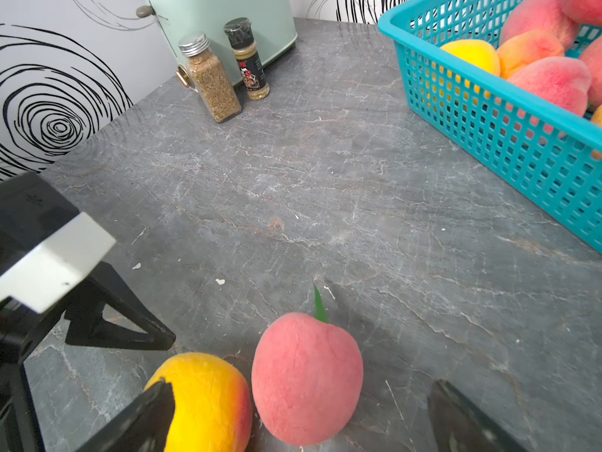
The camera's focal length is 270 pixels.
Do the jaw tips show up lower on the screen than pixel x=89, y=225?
Yes.
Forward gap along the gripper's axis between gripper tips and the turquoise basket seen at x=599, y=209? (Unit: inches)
Approximately 4.5 in.
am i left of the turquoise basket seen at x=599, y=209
Yes.
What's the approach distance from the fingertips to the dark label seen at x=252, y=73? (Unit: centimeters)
Approximately 41.7 cm.
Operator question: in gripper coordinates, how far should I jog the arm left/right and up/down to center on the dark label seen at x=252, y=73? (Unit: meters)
Left 0.083 m, up 0.083 m.
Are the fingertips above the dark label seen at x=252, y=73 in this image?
No.
